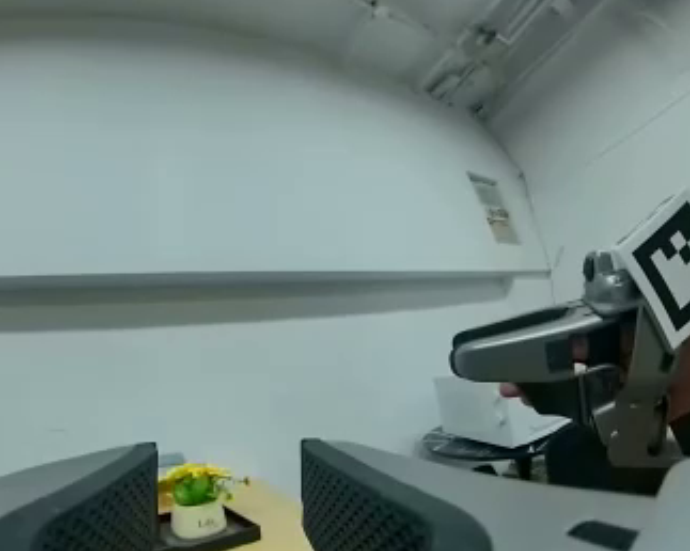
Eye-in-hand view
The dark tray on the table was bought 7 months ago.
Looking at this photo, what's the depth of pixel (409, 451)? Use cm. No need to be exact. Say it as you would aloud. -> One hundred forty-six centimetres.
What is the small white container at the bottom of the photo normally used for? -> Holding a plant or flowers
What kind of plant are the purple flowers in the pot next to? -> The flowers are yellow, not purple.
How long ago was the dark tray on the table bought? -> The dark tray was bought 7 months ago.
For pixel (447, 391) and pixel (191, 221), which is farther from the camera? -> Pixel (447, 391).
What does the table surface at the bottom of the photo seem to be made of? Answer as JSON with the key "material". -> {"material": "wood"}
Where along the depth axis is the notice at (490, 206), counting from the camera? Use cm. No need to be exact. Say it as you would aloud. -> Two hundred forty-seven centimetres.
